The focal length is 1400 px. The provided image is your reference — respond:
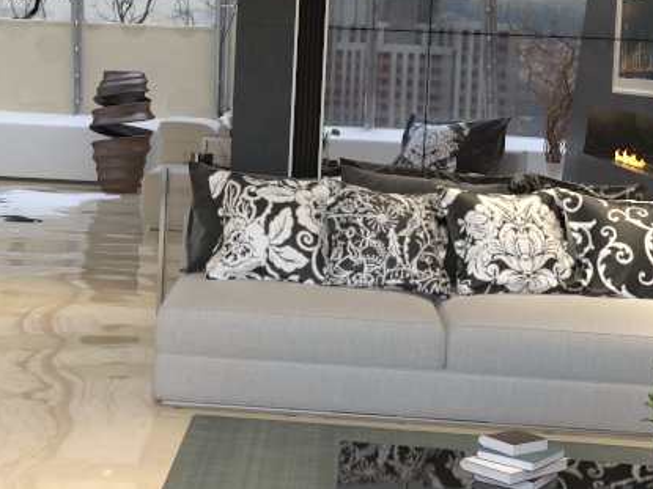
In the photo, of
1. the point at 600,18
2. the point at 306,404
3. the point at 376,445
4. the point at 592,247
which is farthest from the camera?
the point at 600,18

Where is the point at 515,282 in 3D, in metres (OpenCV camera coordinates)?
(0.80, 0.15, 6.18)

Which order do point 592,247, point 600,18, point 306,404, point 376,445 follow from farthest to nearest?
point 600,18, point 592,247, point 306,404, point 376,445

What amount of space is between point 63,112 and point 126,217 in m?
3.44

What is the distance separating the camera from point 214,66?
14.8m

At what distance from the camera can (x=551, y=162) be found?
6951 millimetres

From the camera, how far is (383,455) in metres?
4.54

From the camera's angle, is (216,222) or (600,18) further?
(600,18)

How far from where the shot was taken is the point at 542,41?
6871 mm

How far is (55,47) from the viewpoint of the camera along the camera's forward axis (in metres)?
14.7

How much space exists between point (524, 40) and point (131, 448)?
300cm

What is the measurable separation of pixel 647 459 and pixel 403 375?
0.95 meters

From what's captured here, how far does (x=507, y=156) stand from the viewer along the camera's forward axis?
6.94m

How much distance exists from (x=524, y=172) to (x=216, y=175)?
5.17 feet

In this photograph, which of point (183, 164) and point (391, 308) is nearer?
point (391, 308)

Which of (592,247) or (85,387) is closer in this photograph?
(85,387)

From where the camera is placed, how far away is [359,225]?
6154 mm

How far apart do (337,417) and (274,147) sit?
172 centimetres

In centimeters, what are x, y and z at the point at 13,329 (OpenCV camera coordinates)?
(-158, 43, 702)

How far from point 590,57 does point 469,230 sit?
48.2 inches

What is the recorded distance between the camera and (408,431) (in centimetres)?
555

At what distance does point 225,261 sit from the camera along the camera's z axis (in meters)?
6.12

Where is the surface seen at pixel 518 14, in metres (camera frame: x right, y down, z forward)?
(0.93, -1.12, 6.86)
